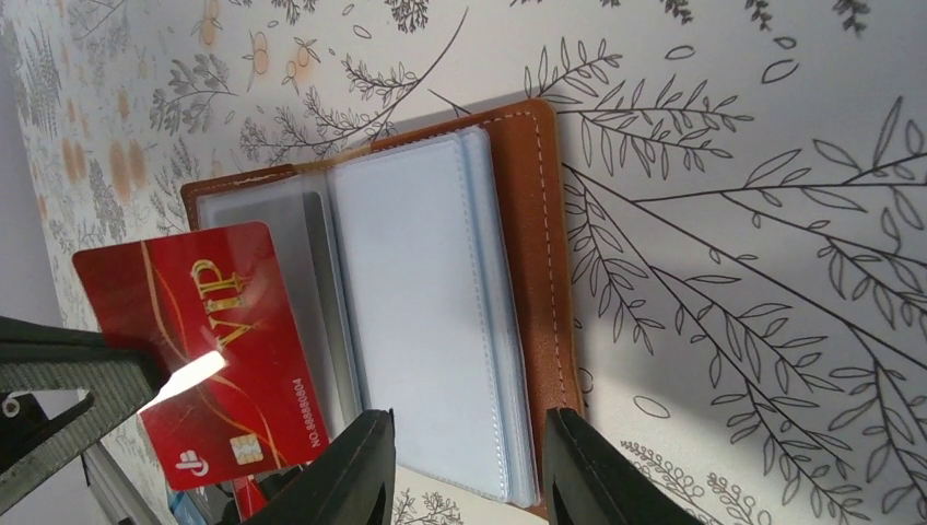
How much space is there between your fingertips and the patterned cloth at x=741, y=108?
about 78 millimetres
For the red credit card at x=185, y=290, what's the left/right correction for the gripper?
left 86 millimetres
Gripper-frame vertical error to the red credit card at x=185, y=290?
up 6 millimetres
